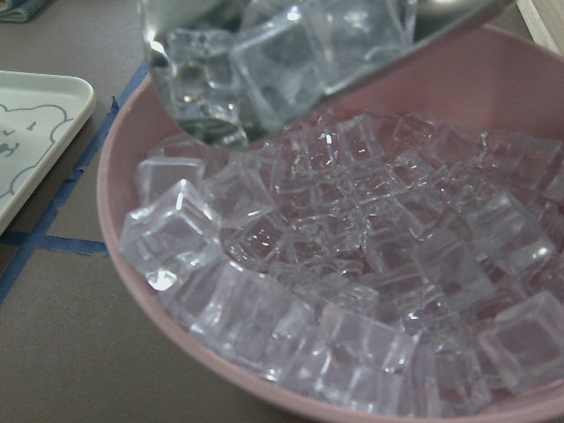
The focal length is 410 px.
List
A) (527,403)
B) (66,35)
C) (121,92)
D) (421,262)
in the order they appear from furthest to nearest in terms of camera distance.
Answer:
(66,35) → (121,92) → (421,262) → (527,403)

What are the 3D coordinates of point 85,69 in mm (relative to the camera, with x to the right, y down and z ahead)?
(-172, -127, 358)

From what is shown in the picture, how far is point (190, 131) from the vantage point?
0.441 feet

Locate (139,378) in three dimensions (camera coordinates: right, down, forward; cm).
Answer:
(-6.7, 7.7, 19.3)

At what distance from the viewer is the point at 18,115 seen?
12.50 inches

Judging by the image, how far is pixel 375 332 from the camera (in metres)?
0.12

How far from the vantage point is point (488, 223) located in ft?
0.54

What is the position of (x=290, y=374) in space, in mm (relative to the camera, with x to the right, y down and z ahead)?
(2, 49, 125)

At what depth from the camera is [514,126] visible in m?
0.21

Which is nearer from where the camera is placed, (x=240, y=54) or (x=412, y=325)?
(x=240, y=54)

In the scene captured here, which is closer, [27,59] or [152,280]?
[152,280]

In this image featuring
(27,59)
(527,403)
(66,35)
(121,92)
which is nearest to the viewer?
(527,403)

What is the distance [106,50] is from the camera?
1.233 ft

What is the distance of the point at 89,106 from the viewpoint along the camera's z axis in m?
0.31

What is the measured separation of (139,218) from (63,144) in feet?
0.55

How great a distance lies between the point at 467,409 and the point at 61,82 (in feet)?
1.16

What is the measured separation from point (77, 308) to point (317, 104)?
0.559ft

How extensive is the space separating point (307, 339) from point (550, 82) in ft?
0.53

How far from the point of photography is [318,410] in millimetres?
97

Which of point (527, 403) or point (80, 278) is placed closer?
point (527, 403)

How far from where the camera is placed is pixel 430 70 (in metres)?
0.22

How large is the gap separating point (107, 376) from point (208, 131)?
0.13 m

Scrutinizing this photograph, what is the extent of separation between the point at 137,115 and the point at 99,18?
0.31 metres
